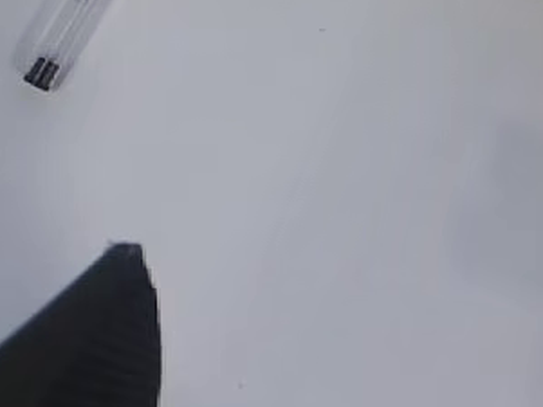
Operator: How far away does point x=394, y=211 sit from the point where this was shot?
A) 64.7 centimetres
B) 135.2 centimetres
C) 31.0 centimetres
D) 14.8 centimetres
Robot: C
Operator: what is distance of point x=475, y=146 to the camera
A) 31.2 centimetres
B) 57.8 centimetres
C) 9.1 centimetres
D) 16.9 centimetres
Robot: A
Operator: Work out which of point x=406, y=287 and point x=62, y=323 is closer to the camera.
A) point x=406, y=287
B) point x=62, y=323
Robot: B
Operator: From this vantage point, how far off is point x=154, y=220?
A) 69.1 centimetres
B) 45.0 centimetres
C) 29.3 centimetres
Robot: C
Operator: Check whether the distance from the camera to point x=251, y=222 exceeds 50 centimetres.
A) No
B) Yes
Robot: A
